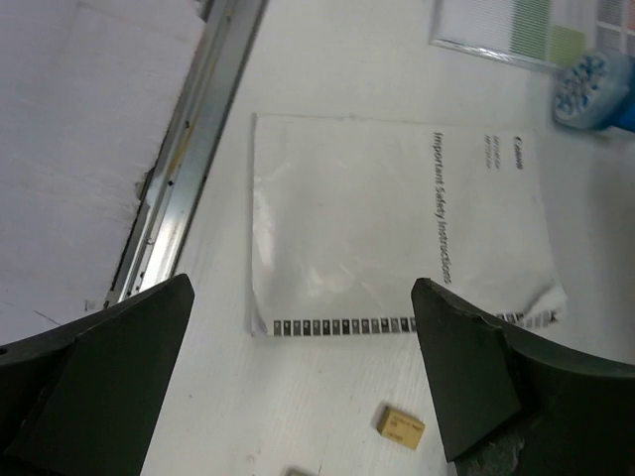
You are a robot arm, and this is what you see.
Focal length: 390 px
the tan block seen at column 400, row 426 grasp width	23 mm.
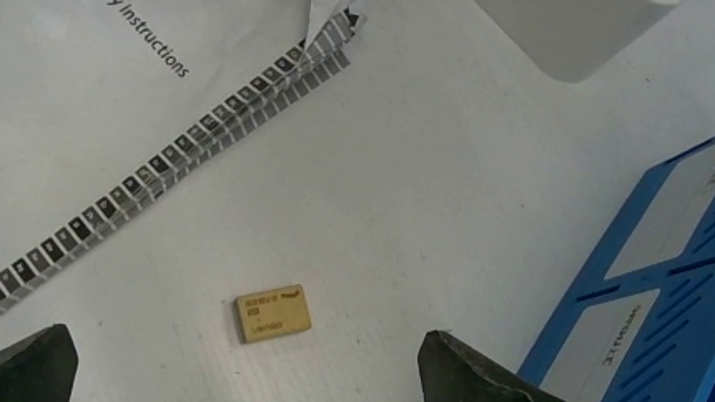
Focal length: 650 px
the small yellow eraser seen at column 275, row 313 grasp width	23 mm.
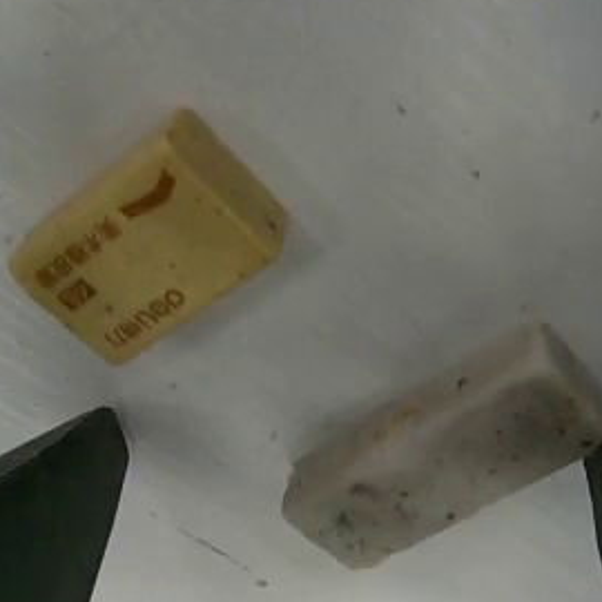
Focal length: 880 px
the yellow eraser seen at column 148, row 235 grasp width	22 mm.
